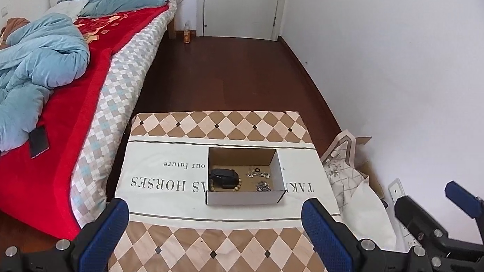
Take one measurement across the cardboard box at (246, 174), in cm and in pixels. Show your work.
Physical size ≈ 14.1 cm
Edges: (246, 147), (246, 205)
Size in the image = 205 - 147 = 58 px
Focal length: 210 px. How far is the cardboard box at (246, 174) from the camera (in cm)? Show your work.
Depth = focal length × physical size / size in the image = 210 × 14.1 / 58 = 51.1 cm
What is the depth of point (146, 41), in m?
1.066
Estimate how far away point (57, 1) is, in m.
1.532
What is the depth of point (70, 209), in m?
0.448
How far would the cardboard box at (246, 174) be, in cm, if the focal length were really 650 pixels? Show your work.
Depth = focal length × physical size / size in the image = 650 × 14.1 / 58 = 158.0 cm
